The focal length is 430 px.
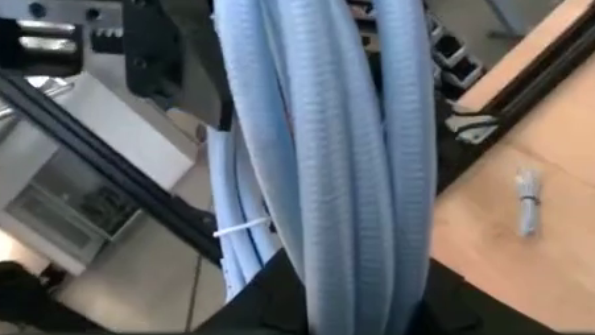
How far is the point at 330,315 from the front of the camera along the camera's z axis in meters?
0.065

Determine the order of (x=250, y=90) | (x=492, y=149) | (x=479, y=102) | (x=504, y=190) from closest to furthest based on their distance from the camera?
(x=250, y=90)
(x=504, y=190)
(x=492, y=149)
(x=479, y=102)

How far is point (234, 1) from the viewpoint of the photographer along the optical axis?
0.065 m

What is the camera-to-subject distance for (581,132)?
1.781 ft

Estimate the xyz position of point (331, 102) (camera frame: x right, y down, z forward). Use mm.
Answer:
(5, -10, 63)

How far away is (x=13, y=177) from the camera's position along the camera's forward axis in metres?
4.511

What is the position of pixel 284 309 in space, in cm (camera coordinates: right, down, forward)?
(-0.2, 2.1, 6.3)

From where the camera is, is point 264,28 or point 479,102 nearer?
point 264,28

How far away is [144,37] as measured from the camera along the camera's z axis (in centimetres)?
16.6

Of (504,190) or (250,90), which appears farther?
(504,190)

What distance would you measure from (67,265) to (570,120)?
17.689ft

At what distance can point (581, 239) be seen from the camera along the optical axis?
1.439 ft

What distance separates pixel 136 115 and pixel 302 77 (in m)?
5.312

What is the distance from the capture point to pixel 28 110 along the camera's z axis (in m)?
0.552

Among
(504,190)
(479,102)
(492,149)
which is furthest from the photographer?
(479,102)

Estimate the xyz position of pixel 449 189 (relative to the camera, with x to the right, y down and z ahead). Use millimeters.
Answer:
(236, 34, 661)

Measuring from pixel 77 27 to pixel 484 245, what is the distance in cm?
50.3

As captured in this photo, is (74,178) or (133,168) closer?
(133,168)

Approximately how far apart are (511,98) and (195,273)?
11.147ft

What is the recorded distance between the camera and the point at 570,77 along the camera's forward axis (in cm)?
63.1

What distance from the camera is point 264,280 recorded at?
0.073 metres

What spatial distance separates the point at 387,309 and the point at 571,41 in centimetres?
75.4
